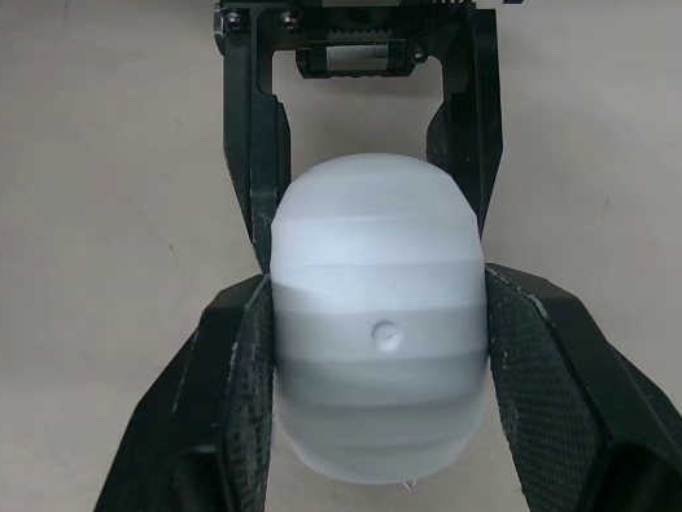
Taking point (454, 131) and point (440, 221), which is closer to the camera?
point (440, 221)

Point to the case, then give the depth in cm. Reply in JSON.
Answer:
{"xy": [376, 340], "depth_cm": 8.7}

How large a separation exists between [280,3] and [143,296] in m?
0.12

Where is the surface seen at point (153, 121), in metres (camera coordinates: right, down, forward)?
(-0.074, -0.054, 0.198)

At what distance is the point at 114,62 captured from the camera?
0.20 m

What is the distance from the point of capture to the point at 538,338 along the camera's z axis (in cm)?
7.3

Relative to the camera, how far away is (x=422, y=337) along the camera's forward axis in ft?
0.29

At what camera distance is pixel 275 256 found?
101 millimetres

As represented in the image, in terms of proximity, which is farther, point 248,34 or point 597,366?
point 248,34

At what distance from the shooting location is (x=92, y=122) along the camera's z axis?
7.75 inches

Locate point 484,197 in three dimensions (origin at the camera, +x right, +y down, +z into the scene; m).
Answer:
(0.036, -0.015, 0.127)

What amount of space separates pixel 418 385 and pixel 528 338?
0.02 m

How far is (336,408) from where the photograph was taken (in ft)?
0.29

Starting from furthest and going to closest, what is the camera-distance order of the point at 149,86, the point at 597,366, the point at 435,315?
1. the point at 149,86
2. the point at 435,315
3. the point at 597,366

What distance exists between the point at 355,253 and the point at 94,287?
138mm

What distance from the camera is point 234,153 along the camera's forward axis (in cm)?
12.5

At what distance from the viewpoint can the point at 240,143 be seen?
0.411 feet
